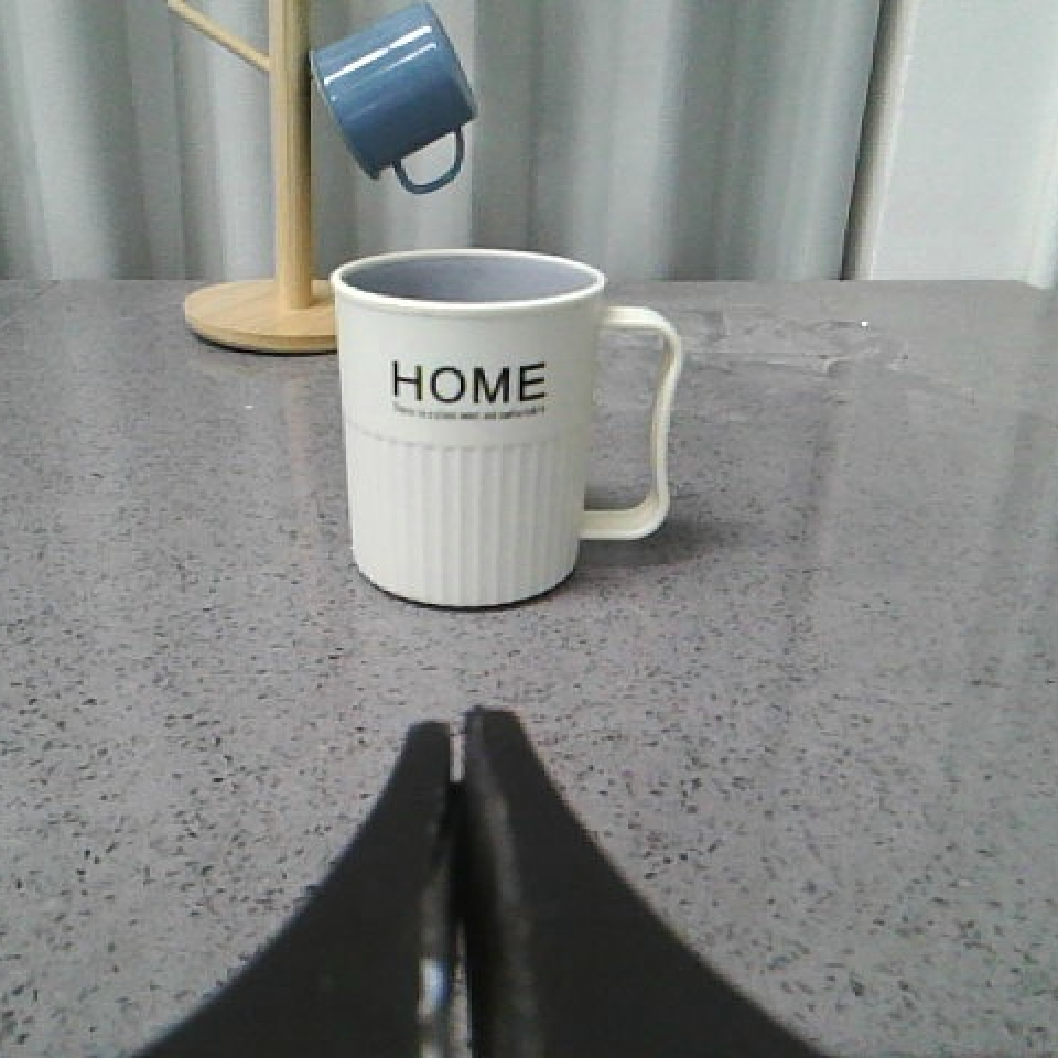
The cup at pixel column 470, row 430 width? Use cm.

10.3 centimetres

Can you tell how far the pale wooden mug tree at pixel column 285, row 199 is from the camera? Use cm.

60.5 centimetres

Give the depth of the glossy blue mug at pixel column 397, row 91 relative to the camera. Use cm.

55.3 centimetres

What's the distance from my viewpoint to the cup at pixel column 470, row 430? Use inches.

12.1 inches

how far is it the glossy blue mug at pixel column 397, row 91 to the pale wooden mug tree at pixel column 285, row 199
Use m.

0.093 metres

